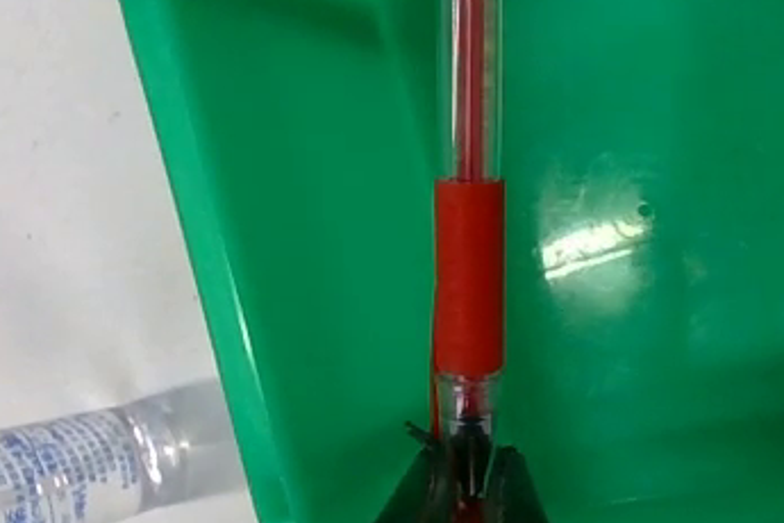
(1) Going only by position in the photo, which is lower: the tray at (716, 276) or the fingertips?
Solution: the fingertips
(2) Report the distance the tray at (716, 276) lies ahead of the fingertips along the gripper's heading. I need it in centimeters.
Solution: 5.5
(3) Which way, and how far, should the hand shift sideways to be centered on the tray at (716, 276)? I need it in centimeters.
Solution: 5.0 to the right
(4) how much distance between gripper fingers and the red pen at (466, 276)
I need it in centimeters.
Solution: 3.6
